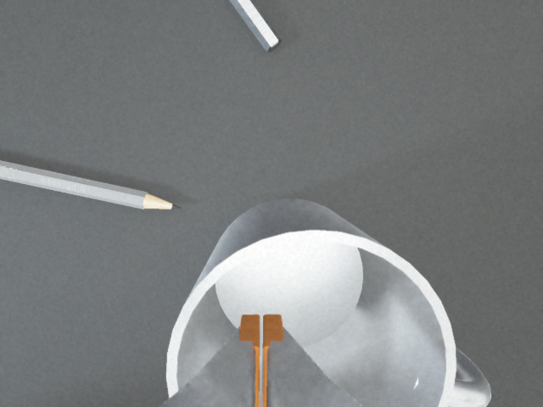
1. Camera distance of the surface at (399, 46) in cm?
17.8 cm.
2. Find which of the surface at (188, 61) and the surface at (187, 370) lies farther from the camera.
The surface at (188, 61).
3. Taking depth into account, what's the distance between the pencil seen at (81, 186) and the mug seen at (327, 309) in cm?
14.5 cm.
